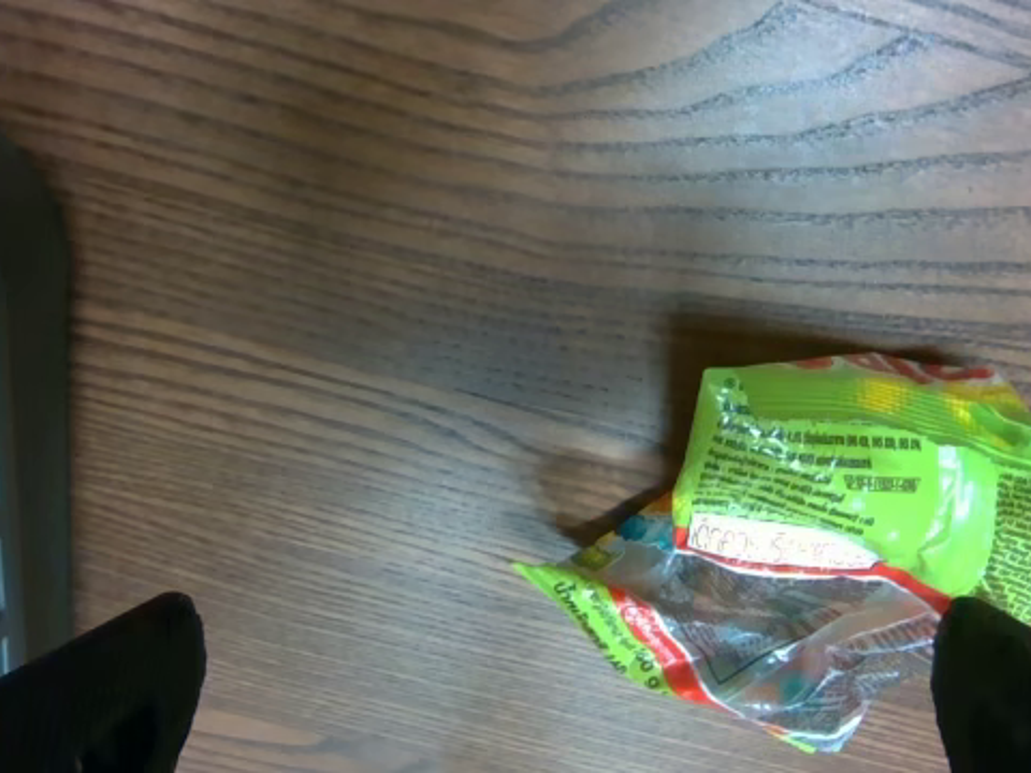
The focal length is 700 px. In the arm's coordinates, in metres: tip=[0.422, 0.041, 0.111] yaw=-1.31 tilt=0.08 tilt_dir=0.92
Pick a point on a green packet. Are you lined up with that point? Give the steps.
Green packet: at (873, 501)
Where the gripper would land: (578, 347)
Error right in the picture ≈ 0.071 m
Error up in the picture ≈ -0.018 m
Picture right, in the arm's axes = (cos(yaw), sin(yaw)) = (cos(-1.31), sin(-1.31)) = (0.258, -0.966)
Picture up, in the arm's axes = (-sin(yaw), cos(yaw)) = (0.966, 0.258)
Move = error right × picture right + error up × picture up = 0.071 × (0.258, -0.966) + (-0.018) × (0.966, 0.258) = (0.001, -0.073) m
Target = tip + move = (0.422, 0.041) + (0.001, -0.073) = (0.423, -0.032) m
Distance to move = √(0.001² + (-0.073)²) = 0.073 m
Lined up (within 0.02 m)? 0.073 ≥ 0.02, so no
